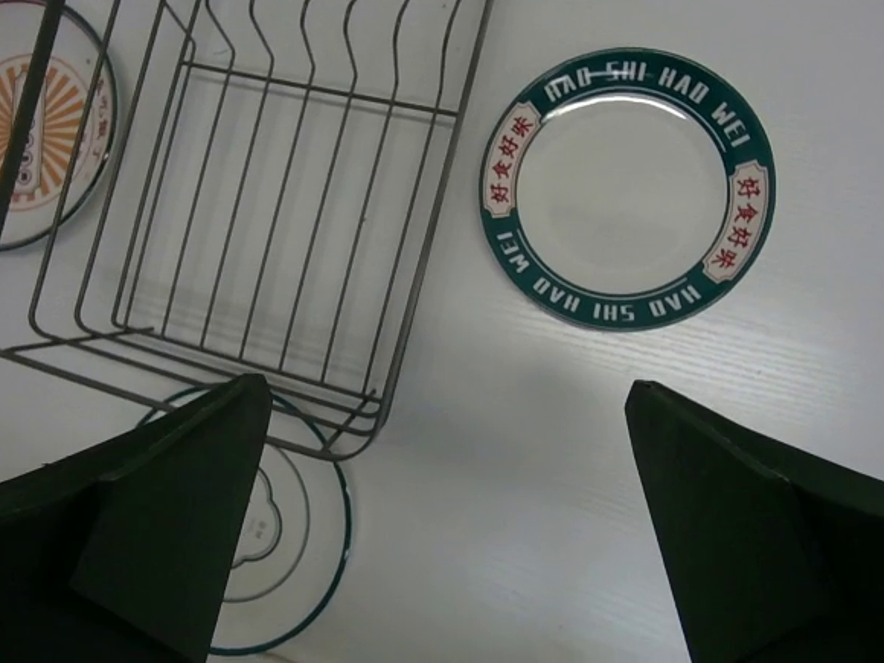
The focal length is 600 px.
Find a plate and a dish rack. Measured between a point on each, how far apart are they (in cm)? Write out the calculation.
Plate: pixel (628, 171), depth ≈ 38.4 cm
Dish rack: pixel (252, 235), depth ≈ 42.4 cm
Difference across the image ≈ 25.8 cm
Depth difference = 42.4 - 38.4 = 4.0 cm
Distance = √(difference across the image² + depth difference²) = √(25.8² + 4.0²) = 26.1 cm
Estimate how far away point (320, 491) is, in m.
0.41
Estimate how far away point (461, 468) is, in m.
0.39
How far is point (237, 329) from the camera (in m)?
0.42
